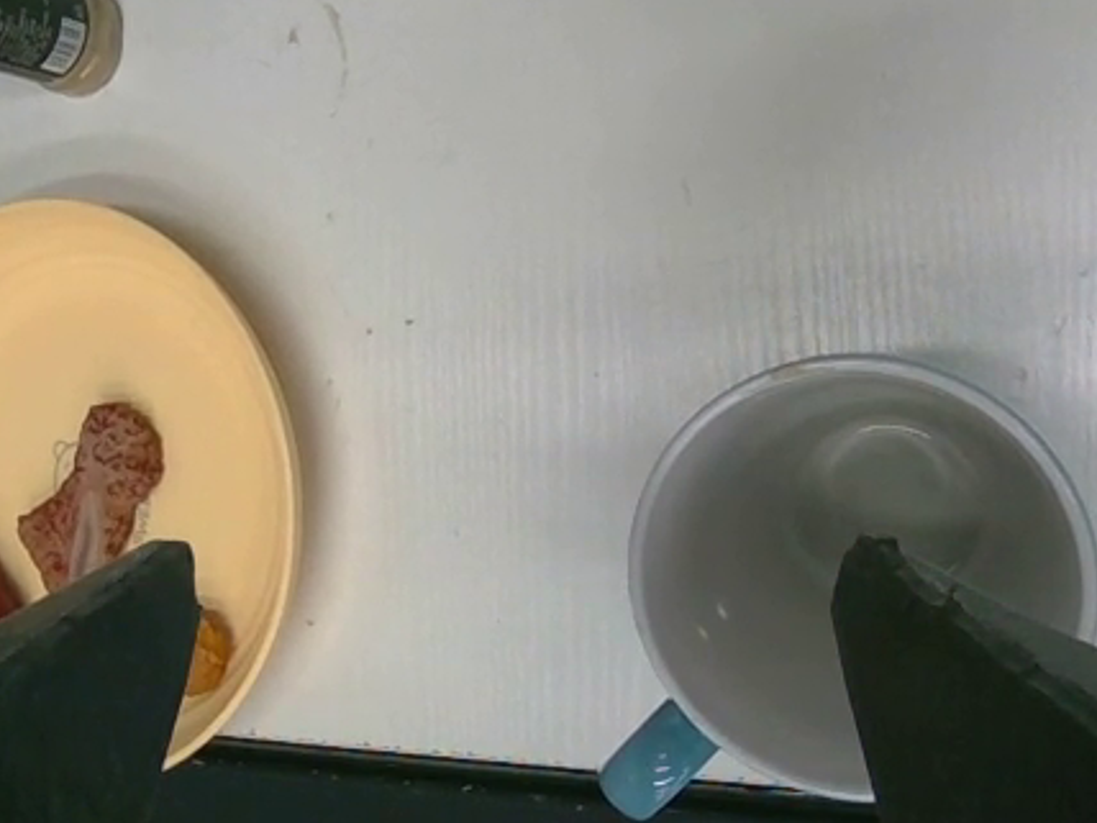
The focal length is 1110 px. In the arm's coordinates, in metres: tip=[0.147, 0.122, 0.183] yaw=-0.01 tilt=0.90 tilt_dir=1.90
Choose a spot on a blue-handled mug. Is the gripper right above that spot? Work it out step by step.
Blue-handled mug: at (852, 444)
Going straight down, the gripper lands at: (658, 503)
Error right in the image ≈ 0.025 m
Error up in the image ≈ 0.006 m
Image right, in the arm's axes = (cos(yaw), sin(yaw)) = (cos(-0.01), sin(-0.01)) = (1.000, -0.010)
Image up, in the arm's axes = (-sin(yaw), cos(yaw)) = (0.010, 1.000)
Move = error right × image right + error up × image up = 0.025 × (1.000, -0.010) + 0.006 × (0.010, 1.000) = (0.025, 0.006) m
Goal = tip + move = (0.147, 0.122) + (0.025, 0.006) = (0.172, 0.128) m
Length of the move = √(0.025² + 0.006²) = 0.026 m
Lined up (within 0.02 m)? 0.026 ≥ 0.02, so no
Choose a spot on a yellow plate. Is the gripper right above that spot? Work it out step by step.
Yellow plate: at (49, 316)
Going straight down, the gripper lands at: (658, 503)
Error right in the image ≈ -0.251 m
Error up in the image ≈ 0.046 m
Image right, in the arm's axes = (cos(yaw), sin(yaw)) = (cos(-0.01), sin(-0.01)) = (1.000, -0.010)
Image up, in the arm's axes = (-sin(yaw), cos(yaw)) = (0.010, 1.000)
Move = error right × image right + error up × image up = -0.251 × (1.000, -0.010) + 0.046 × (0.010, 1.000) = (-0.251, 0.049) m
Goal = tip + move = (0.147, 0.122) + (-0.251, 0.049) = (-0.104, 0.171) m
Length of the move = √((-0.251)² + 0.049²) = 0.256 m
Lined up (within 0.02 m)? 0.256 ≥ 0.02, so no
